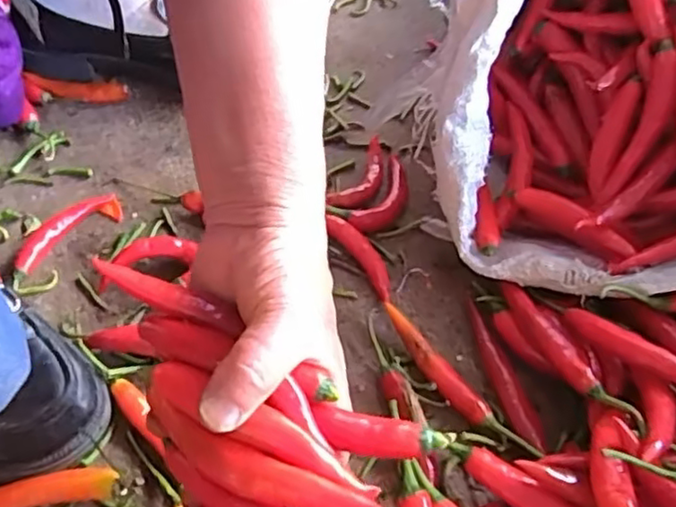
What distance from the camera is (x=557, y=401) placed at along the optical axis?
16.68 inches

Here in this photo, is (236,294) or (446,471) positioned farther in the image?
(446,471)

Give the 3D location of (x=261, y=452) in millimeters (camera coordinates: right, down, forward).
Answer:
(-30, 78, 258)

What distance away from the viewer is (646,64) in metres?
0.451

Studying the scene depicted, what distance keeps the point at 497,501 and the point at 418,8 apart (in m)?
0.496

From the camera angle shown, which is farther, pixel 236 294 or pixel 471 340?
pixel 471 340

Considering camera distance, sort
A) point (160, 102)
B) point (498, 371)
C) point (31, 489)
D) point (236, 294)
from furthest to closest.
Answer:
point (160, 102), point (498, 371), point (31, 489), point (236, 294)

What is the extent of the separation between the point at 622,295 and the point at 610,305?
0.050ft

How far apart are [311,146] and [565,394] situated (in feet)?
0.790

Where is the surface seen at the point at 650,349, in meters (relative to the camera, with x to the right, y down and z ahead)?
(0.181, 0.056, 0.383)

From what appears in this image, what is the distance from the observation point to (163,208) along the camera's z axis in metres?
0.492

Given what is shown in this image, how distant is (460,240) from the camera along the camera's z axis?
44.6cm

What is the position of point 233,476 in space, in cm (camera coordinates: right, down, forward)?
(-4.1, 8.8, 26.1)

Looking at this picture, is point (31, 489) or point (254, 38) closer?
point (254, 38)

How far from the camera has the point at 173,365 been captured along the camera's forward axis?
0.910 feet

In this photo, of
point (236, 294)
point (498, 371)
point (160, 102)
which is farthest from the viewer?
point (160, 102)

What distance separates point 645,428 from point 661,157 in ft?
0.623

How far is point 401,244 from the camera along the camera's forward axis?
1.623ft

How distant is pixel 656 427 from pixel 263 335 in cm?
23.2

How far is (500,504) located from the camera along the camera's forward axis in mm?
380

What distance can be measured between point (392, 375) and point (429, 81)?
8.37 inches

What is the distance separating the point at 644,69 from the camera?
17.80 inches

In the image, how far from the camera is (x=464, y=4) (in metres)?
0.455
